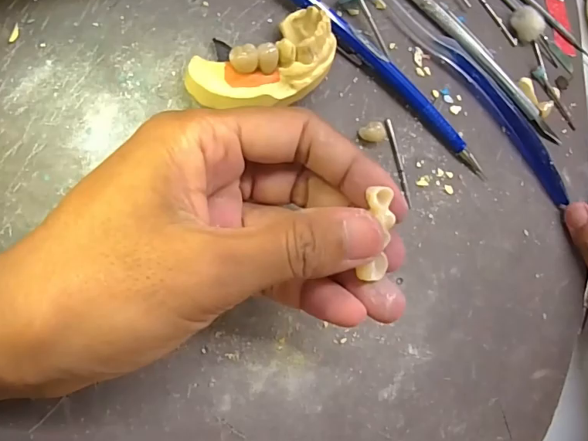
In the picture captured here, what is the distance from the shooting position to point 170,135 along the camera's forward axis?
0.135 metres

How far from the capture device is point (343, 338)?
0.203 metres

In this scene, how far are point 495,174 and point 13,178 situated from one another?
22.5 centimetres

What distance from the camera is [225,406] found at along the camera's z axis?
18.7cm

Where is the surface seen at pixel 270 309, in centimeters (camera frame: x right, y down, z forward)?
(-0.9, 3.7, 19.3)

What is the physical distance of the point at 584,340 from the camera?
0.889ft

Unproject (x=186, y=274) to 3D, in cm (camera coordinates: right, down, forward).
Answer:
(-2.7, 1.3, 11.5)

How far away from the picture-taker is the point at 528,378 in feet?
0.786

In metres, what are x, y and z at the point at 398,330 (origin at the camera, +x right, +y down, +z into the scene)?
(0.049, 0.050, 0.213)

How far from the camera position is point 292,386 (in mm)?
196

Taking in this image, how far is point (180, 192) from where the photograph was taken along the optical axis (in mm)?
132

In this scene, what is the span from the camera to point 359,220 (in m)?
0.141

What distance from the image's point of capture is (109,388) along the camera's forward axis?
6.74 inches
